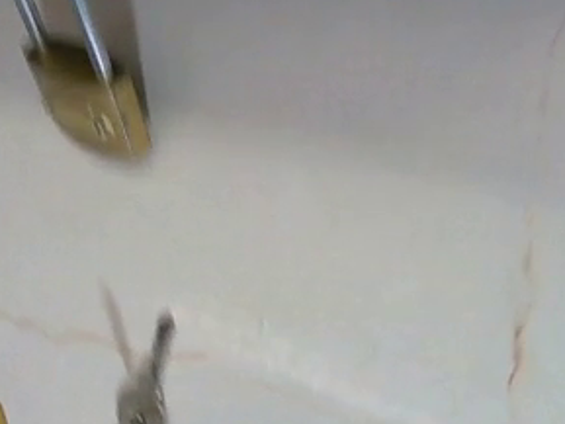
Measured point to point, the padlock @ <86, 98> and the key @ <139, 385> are 8 centimetres apart.
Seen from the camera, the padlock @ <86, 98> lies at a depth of 18 centimetres.
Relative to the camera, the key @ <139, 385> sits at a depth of 21 centimetres.
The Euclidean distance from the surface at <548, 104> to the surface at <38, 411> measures 16 centimetres.
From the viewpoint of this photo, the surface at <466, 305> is 17 centimetres away.
